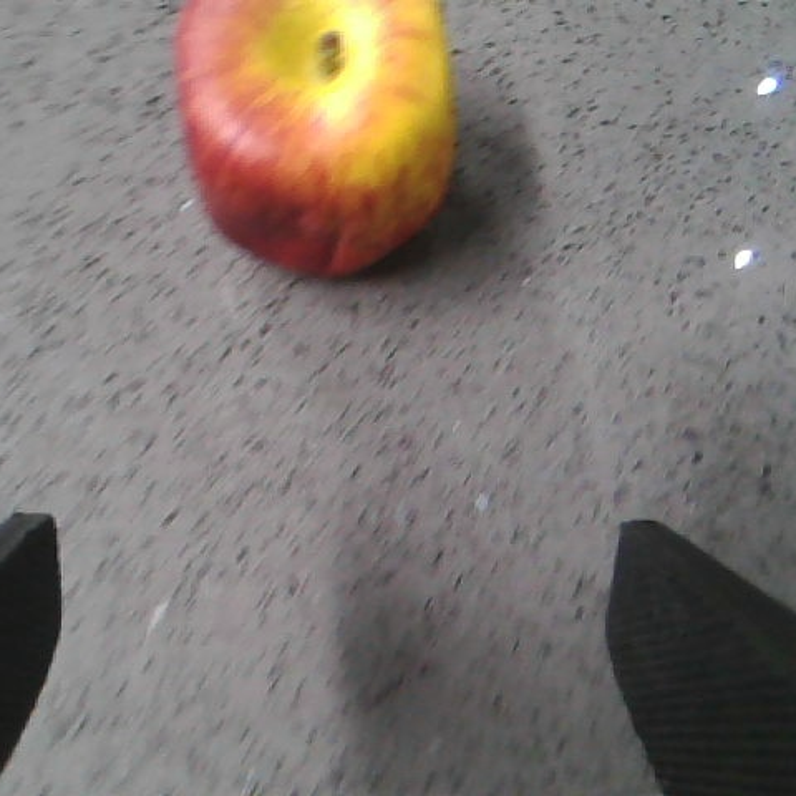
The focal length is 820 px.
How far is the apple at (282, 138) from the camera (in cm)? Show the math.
Real size ≈ 5.6 cm
Edges: (186, 138), (455, 138)
Size in pixels = 455 − 186 = 269 px
Distance = focal length × real size ÷ size in pixels = 820 × 5.6 ÷ 269 = 17.1 cm
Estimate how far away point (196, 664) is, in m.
0.193
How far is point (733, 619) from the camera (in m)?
0.084
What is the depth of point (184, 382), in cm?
21.2
